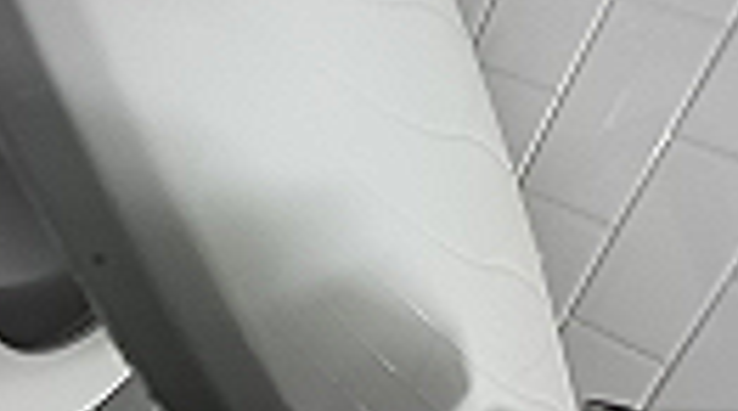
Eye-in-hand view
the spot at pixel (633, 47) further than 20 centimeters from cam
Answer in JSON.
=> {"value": true}
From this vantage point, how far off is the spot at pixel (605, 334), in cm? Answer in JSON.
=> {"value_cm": 41}
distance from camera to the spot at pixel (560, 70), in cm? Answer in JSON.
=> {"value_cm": 40}
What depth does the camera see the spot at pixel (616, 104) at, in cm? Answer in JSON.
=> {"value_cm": 40}
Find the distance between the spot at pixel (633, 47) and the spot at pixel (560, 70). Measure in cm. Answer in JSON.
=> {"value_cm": 5}
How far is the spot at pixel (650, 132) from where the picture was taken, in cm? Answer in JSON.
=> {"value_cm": 39}
